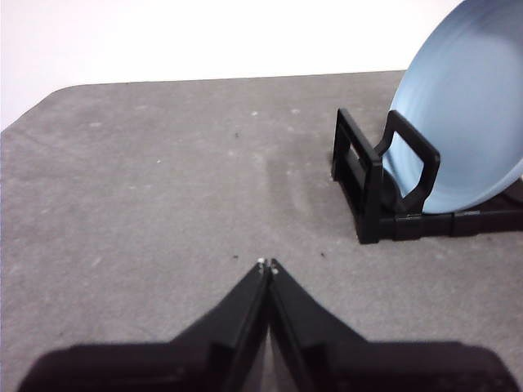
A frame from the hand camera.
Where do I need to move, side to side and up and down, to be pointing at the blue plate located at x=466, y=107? 183 millimeters right, 28 millimeters up.
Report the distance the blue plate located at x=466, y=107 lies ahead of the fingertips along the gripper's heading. Roughly 236 millimeters.
